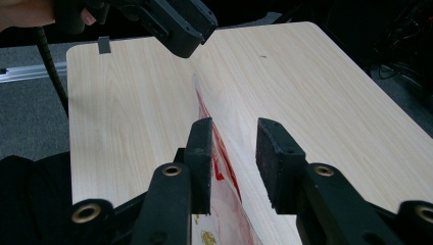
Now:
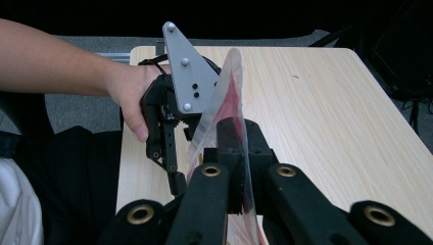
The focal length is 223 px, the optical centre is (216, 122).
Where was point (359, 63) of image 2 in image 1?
[323, 35]
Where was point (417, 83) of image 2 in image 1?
[366, 52]
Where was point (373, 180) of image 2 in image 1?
[363, 152]
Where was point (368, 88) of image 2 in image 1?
[336, 58]
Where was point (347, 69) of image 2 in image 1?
[313, 42]
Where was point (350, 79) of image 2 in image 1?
[318, 51]
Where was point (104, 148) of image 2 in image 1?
[52, 177]
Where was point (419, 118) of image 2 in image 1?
hidden
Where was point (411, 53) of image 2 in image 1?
[357, 25]
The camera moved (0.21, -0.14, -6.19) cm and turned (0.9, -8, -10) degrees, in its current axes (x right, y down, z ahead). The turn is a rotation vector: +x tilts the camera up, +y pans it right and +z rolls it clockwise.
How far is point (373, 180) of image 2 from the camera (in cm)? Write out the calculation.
In image 1: (363, 152)
Lens distortion: small
With the camera's turn undone = (363, 152) rotated by (-0.9, 8, 10) degrees = (404, 190)
Parallax in x = 404 - 373 = 31 px
Pixels from centre = 404 - 216 = 188 px
Depth = (focal length * move right - pixels from centre * move ahead) / parallax = (223 * 0.21 - 188 * (-6.19)) / 31 = (46.83 - (-1163.72)) / 31 = 1210.55 / 31 = 39.0 cm
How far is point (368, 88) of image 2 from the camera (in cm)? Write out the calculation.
In image 1: (336, 58)
Lens distortion: small
With the camera's turn undone = (336, 58) rotated by (-0.9, 8, 10) degrees = (389, 82)
Parallax in x = 389 - 368 = 21 px
Pixels from centre = 389 - 216 = 173 px
Depth = (focal length * move right - pixels from centre * move ahead) / parallax = (223 * 0.21 - 173 * (-6.19)) / 21 = (46.83 - (-1070.87)) / 21 = 1117.7 / 21 = 53.2 cm
